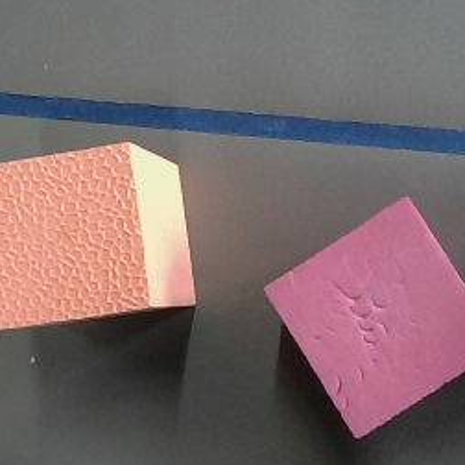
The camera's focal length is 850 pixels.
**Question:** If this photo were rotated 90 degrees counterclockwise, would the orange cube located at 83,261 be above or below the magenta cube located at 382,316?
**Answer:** Below

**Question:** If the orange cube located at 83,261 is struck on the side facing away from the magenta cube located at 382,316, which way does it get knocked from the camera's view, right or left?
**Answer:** Right

